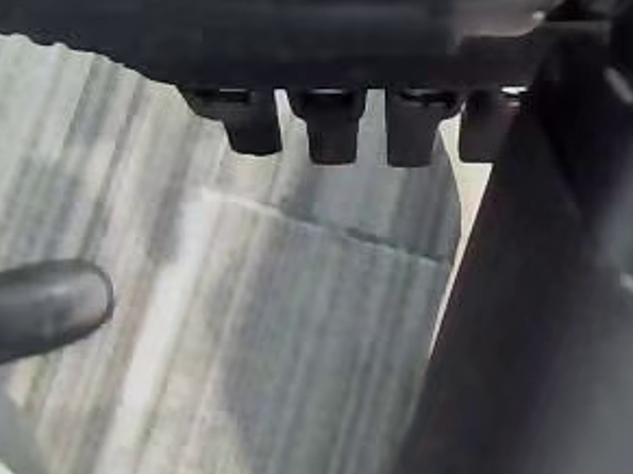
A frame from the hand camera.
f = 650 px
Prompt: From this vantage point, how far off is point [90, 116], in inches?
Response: 21.2 in

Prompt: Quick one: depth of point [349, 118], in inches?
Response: 4.9 in

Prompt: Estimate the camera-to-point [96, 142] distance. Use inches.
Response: 21.2 in

